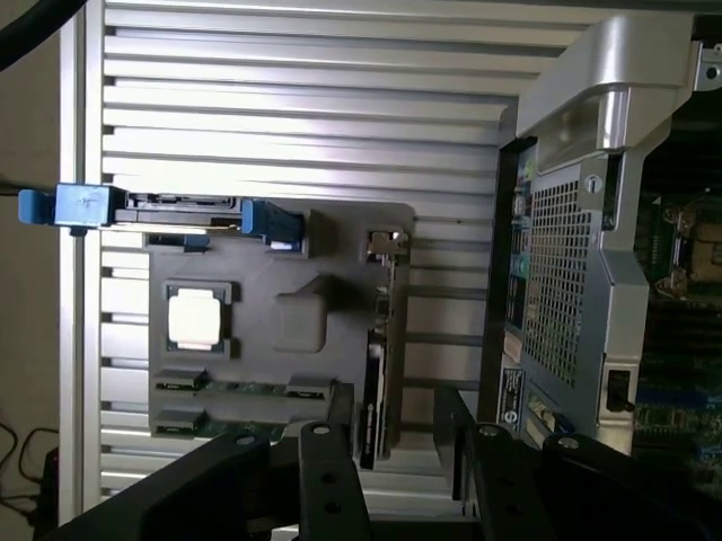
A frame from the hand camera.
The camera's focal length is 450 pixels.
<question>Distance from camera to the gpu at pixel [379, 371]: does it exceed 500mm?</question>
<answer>no</answer>
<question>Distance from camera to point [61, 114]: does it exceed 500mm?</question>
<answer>no</answer>
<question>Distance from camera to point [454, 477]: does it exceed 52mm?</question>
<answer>yes</answer>
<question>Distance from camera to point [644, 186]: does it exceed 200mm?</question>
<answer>yes</answer>
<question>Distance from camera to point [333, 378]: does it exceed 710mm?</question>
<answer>no</answer>
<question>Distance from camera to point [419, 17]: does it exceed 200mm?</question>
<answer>yes</answer>
